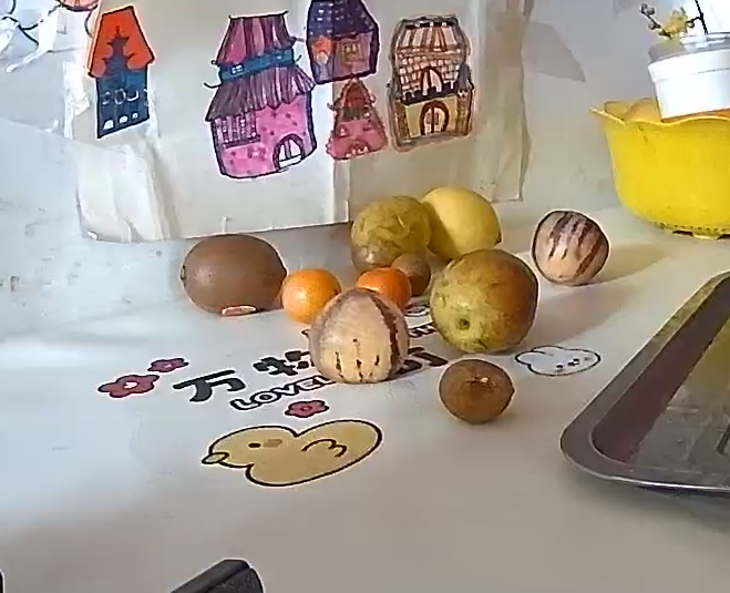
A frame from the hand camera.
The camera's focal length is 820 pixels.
<question>Hey, which is nearer the camera, the green-yellow pear located at column 482, row 299 or the spot at pixel column 70, row 241?</question>
<answer>the green-yellow pear located at column 482, row 299</answer>
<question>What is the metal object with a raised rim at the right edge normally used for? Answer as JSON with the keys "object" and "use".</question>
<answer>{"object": "metal tray", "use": "holding or carrying food and other items"}</answer>
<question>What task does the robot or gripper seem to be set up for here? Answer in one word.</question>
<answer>Picking</answer>
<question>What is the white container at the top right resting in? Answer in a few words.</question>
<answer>In the yellow bowl</answer>
